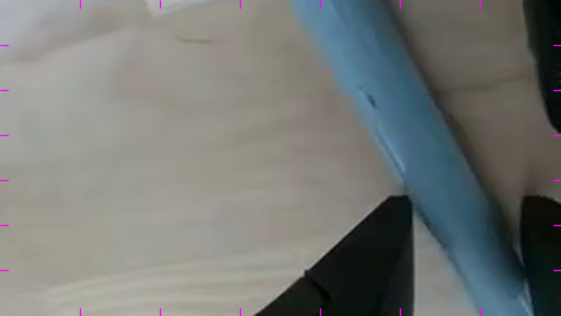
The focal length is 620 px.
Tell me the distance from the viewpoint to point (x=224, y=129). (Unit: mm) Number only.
117
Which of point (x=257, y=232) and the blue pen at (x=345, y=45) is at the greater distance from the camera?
point (x=257, y=232)
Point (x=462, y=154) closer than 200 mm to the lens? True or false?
true
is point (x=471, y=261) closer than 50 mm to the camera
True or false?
false
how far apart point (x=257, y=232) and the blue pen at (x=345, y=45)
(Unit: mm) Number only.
44
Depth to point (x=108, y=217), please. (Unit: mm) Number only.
134
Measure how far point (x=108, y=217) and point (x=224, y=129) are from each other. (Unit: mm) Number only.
34
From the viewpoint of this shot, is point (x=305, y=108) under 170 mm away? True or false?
true
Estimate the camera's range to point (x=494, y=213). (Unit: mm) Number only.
105
